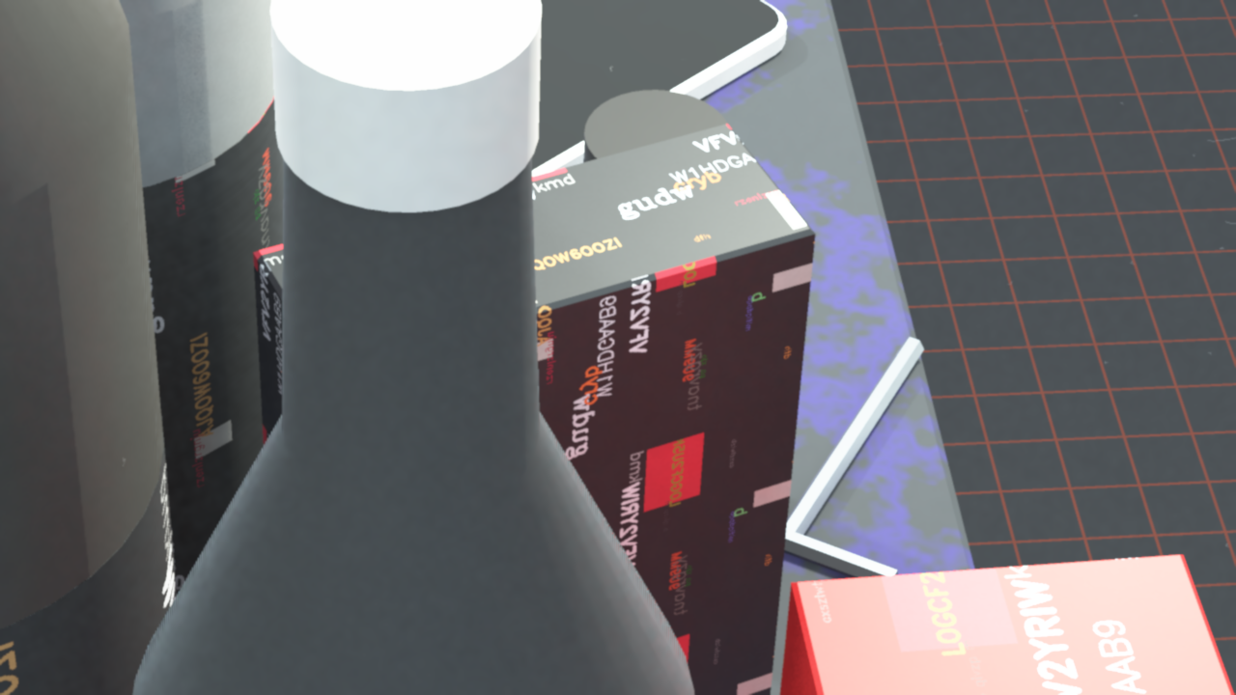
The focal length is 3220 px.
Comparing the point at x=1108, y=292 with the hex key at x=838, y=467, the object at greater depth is the point at x=1108, y=292.
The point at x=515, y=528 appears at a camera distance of 39 centimeters.
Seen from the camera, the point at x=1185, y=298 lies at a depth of 195 centimeters.
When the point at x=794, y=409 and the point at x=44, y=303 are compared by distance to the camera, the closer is the point at x=44, y=303.
